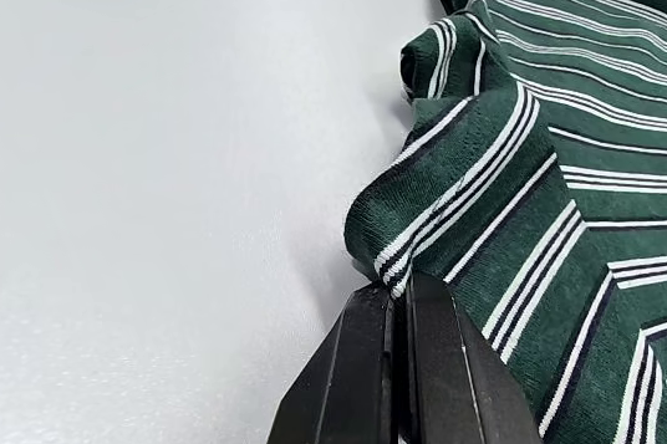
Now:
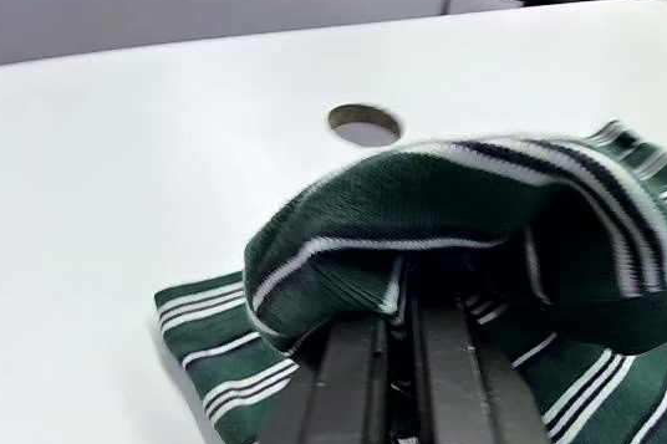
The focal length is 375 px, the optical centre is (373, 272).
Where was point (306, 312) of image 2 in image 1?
moved
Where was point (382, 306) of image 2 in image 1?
moved
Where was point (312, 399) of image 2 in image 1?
on the gripper
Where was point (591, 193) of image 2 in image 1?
moved
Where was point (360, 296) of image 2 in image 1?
moved
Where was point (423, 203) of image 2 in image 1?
moved
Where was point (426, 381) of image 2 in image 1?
on the gripper
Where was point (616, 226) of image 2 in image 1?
moved
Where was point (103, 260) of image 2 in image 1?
out of view
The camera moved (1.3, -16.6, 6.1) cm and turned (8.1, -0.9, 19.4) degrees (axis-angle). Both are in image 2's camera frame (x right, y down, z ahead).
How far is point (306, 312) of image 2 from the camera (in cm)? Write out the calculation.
Match in image 1: it moved, so can't triangulate
Depth by eye: about 7.3 cm
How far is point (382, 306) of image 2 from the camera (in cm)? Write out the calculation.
Match in image 1: it moved, so can't triangulate
Depth by eye: about 7.2 cm
